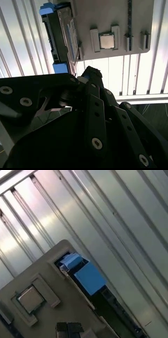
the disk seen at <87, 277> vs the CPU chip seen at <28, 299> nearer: disk
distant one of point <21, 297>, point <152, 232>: point <152, 232>
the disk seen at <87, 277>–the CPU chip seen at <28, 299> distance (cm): 16.3
